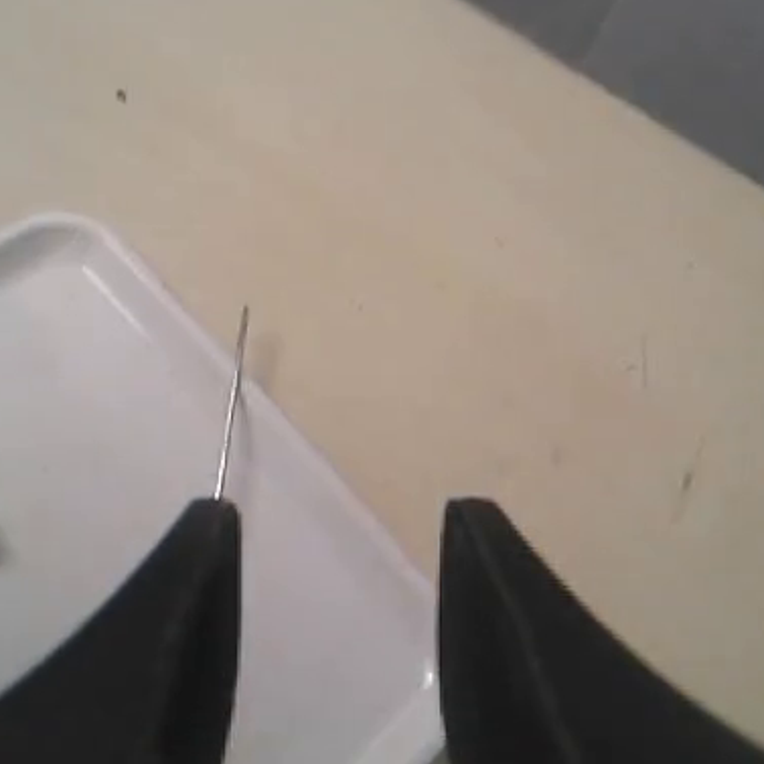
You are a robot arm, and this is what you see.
the thin grey metal skewer seen at (234, 402) separation from fingertips: 11.4 in
side offset the tray seen at (80, 386): 4.1 in left
the tray seen at (80, 386) distance along gripper axis: 10.3 in
